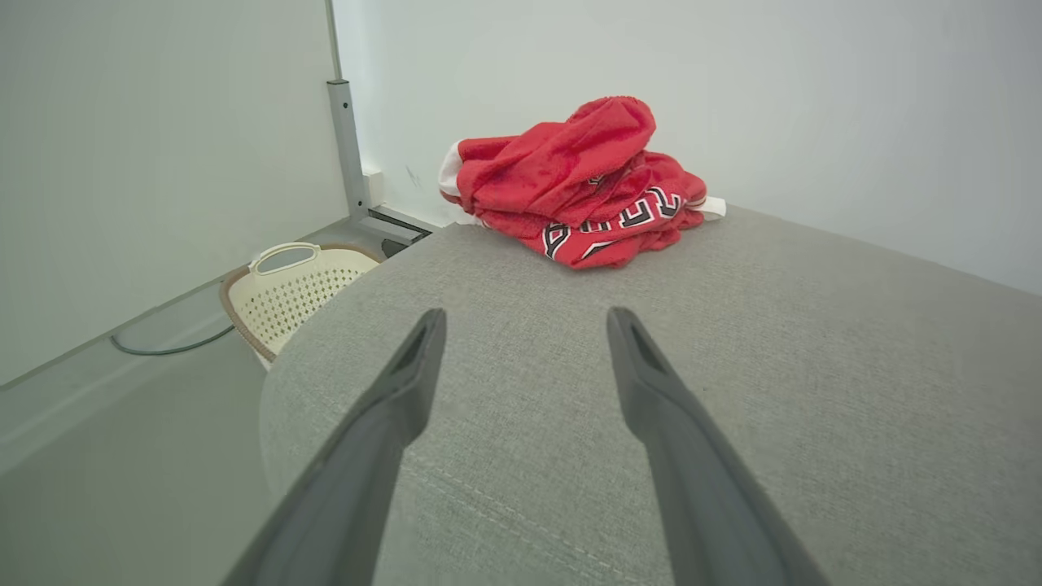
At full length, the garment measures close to 7.6 inches.
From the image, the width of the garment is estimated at 5.1 inches.
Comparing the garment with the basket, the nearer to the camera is the garment.
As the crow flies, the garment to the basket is 23.9 inches.
